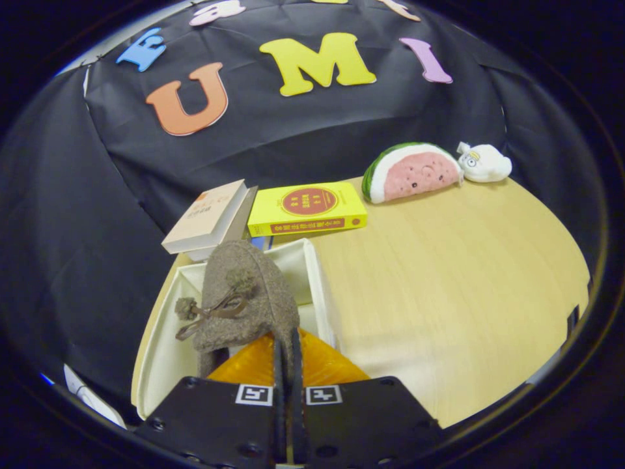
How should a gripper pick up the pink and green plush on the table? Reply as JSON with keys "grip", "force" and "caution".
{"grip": "close the fingers around the middle of its soft body", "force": "gentle to moderate, since it will squash", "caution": "avoid knocking the white toy right beside it"}
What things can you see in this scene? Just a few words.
Books, plush toys, white bin, grey-brown fuzzy item, colourful letters, table, gripper
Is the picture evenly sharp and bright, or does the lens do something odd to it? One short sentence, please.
The scene is bright and fairly clear, but a wide fisheye lens bends it and leaves dark, rounded edges.
which is nearer, the point at 174,242 or the pale wood table near 446,293
It's the pale wood table near 446,293.
The point at 135,152 is how far from the camera?
Close to 562mm.
If I'm looking through this camera, how far away is the watermelon plush near 411,172?
About 454mm.
Would the open white box near 165,352 be farther from the viewpoint than the yellow book near 307,209? Write 1 for yes and 0 for no.
0
